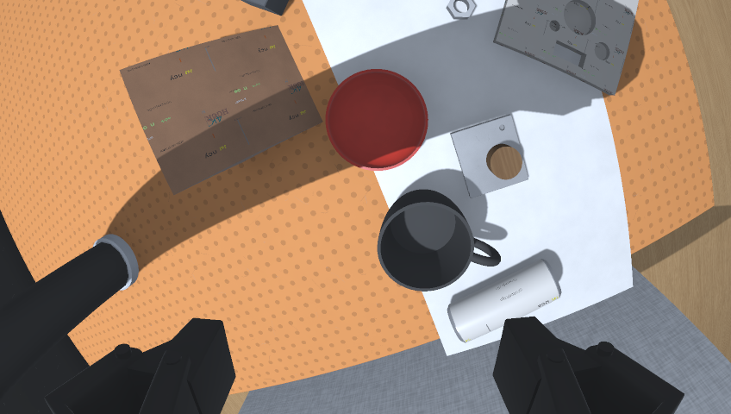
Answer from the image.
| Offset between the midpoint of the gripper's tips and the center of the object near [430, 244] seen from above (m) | 0.079 |
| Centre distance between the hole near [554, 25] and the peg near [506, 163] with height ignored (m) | 0.162 |
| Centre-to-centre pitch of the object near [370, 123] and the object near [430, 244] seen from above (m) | 0.127 |
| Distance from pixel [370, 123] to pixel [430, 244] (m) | 0.153 |
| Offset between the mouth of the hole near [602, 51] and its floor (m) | 0.007 |
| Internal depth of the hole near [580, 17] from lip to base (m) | 0.011 |
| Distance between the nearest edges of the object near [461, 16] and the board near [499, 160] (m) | 0.112 |
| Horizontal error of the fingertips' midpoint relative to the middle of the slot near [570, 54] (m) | 0.228 |
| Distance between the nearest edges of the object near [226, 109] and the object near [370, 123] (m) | 0.015 |
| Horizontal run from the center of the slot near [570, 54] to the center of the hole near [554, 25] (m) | 0.035 |
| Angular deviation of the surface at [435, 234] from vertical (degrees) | 90 |
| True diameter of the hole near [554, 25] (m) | 0.013 |
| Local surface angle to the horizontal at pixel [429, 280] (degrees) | 89 |
